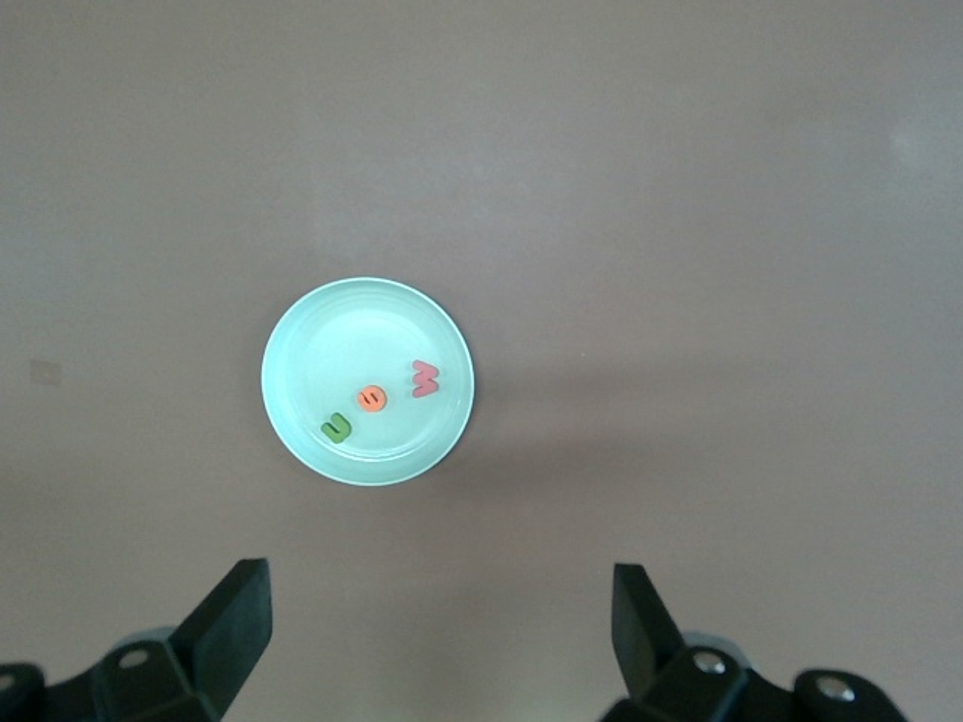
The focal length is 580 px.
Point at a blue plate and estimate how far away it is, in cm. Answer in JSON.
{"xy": [366, 372], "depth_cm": 56.3}
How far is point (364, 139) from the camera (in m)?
0.534
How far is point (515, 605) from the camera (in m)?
0.602
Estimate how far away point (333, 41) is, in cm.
52.1
